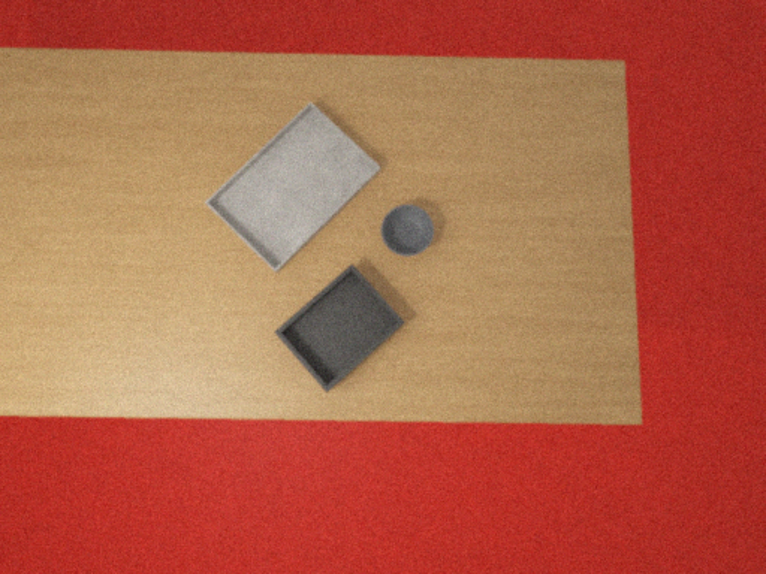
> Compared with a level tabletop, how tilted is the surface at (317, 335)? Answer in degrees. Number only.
0
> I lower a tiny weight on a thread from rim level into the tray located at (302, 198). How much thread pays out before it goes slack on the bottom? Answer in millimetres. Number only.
21
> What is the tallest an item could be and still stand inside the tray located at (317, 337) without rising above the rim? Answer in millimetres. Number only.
26
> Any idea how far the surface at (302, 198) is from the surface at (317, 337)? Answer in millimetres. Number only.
255
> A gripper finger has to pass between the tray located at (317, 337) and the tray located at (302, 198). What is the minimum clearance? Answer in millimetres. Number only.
81
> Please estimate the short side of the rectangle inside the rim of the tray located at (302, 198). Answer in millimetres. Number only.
172
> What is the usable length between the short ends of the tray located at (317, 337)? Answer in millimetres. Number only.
160
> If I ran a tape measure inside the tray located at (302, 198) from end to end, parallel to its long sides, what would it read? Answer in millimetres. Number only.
259
